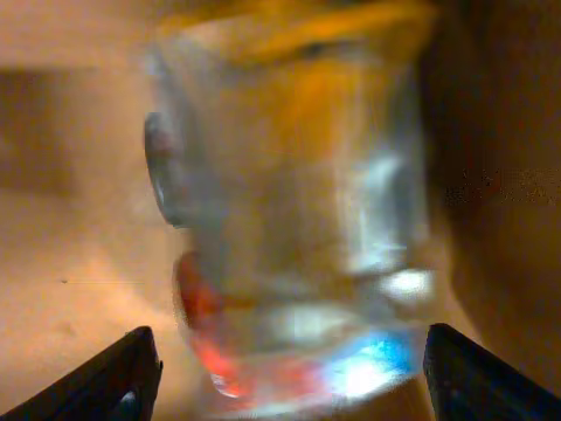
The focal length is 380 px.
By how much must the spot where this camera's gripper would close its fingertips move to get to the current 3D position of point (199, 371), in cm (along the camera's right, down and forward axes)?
(-3.6, 3.2, 6.1)

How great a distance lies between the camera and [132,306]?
0.146 metres

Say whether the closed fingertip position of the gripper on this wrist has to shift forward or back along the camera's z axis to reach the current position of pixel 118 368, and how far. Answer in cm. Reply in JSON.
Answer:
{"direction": "back", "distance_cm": 1.7}

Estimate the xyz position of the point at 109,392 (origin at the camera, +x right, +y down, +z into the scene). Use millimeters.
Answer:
(-33, 35, 74)

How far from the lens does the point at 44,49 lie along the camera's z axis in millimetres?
122

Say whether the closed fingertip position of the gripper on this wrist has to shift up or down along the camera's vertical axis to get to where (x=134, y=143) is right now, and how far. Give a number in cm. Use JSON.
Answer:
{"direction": "up", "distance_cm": 5.7}

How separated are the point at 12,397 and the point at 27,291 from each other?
0.044 metres

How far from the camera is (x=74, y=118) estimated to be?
0.128 metres

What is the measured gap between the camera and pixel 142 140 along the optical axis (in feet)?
0.433

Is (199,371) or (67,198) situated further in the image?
(199,371)

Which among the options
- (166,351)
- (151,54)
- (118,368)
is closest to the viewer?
(118,368)

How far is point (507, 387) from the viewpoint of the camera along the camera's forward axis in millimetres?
61

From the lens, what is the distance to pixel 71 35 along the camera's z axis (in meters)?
0.122

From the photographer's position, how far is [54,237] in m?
0.136

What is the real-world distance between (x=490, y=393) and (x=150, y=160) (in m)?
0.115

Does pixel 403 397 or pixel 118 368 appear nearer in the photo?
pixel 118 368

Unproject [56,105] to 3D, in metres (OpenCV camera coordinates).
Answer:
(-0.073, -0.034, 0.126)

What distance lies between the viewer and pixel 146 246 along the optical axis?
0.141 m

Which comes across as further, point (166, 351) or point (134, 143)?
point (166, 351)

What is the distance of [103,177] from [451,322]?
6.11 inches

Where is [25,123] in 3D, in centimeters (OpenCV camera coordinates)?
(-8.3, -2.8, 12.7)

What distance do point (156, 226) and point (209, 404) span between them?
80mm

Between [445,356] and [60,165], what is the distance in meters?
0.131

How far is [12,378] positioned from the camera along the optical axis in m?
0.146

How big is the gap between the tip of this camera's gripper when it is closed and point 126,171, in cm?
8.4

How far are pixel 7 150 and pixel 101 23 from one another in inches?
2.03

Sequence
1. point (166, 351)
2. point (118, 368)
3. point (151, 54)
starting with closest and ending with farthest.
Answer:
point (118, 368) → point (151, 54) → point (166, 351)
